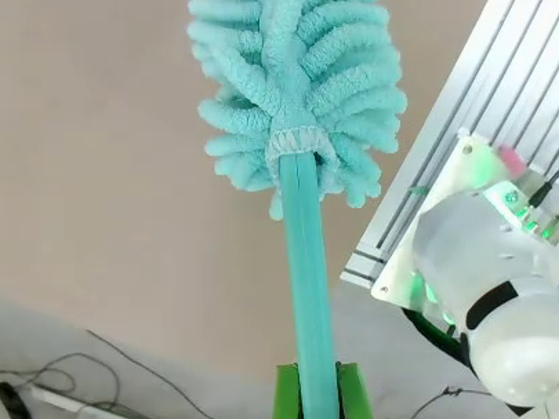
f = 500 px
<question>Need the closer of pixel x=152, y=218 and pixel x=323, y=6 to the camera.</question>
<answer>Pixel x=323, y=6.</answer>
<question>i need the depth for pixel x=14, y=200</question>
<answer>43.9 cm.</answer>
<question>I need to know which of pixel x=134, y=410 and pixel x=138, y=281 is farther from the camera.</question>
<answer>Pixel x=134, y=410.</answer>
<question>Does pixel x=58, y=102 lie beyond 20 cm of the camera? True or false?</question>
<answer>True.</answer>
